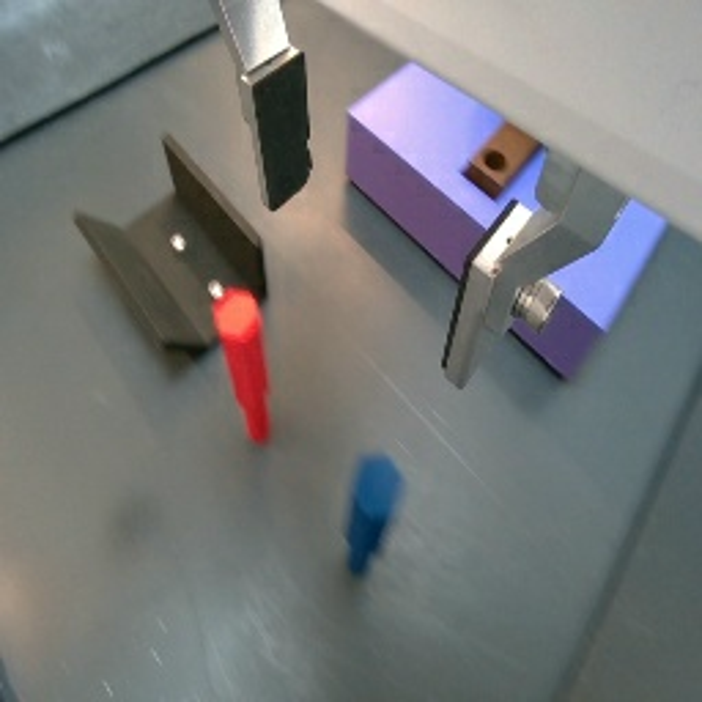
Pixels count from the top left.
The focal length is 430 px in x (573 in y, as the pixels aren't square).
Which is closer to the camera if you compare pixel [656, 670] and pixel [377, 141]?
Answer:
Looks like pixel [656, 670].
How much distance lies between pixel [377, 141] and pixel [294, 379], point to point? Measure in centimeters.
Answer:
It's about 16.0 centimetres.
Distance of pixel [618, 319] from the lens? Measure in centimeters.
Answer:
Estimated at 34.8 centimetres.
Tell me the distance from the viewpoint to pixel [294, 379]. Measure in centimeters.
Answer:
Somewhere near 31.2 centimetres.
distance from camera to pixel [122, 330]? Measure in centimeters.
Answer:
It's about 32.1 centimetres away.
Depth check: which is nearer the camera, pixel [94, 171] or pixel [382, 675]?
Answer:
The nearer one is pixel [382, 675].
